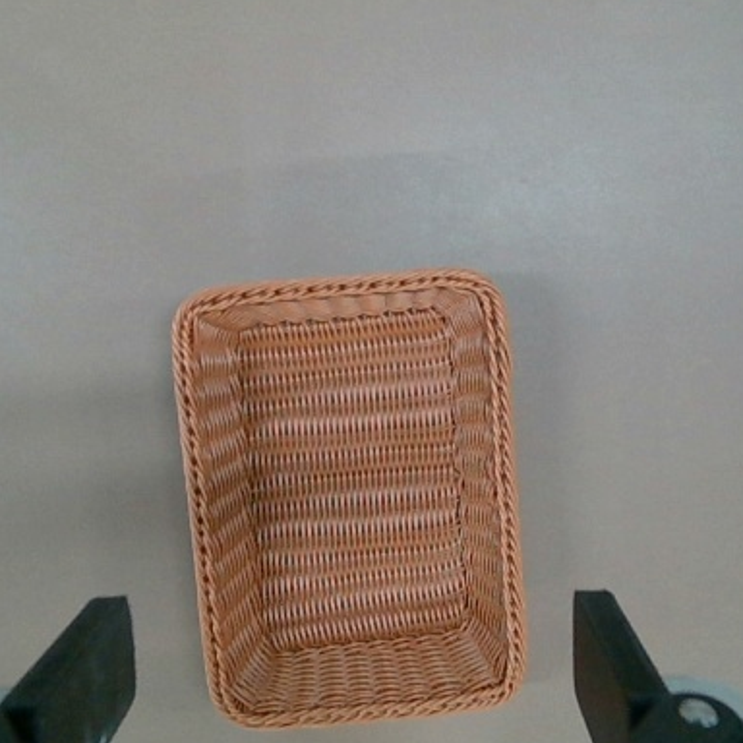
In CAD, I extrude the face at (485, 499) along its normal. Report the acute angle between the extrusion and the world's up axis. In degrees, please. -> Around 63 deg
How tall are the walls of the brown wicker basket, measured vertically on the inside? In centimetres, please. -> Around 5.6 centimeters
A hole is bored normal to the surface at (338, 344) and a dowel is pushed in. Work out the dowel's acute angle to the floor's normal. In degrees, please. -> Around 1 deg
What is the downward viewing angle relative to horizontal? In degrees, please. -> Around 82 deg
